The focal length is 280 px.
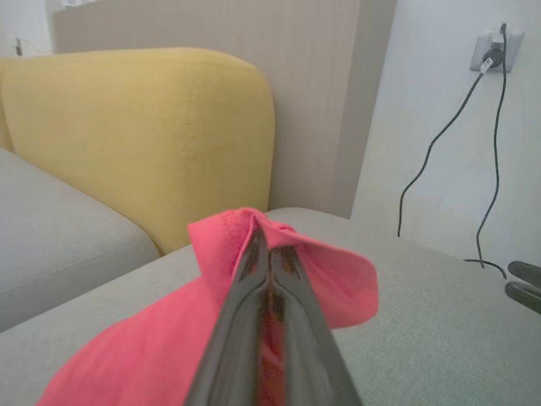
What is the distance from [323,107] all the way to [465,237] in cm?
47.7

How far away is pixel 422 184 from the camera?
70.7 centimetres

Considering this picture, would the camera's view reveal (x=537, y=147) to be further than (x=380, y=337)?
Yes

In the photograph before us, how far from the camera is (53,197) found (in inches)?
24.50

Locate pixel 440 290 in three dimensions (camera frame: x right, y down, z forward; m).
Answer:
(0.246, 0.127, 0.388)

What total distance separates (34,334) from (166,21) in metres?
0.94

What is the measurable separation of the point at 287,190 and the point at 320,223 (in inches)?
7.77

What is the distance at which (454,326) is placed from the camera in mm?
327

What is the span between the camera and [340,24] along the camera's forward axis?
586 millimetres

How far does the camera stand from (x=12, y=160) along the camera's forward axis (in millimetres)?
870

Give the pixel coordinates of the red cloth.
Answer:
[336,282]

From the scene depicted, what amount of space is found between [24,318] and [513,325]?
2.169 feet

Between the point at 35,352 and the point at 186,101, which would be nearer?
the point at 35,352

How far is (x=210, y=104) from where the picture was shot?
1.722 feet

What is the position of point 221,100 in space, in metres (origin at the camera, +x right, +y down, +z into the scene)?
(-0.095, -0.199, 0.539)

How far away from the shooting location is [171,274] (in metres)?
0.37

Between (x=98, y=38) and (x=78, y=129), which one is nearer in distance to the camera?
(x=78, y=129)

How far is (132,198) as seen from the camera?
0.61m
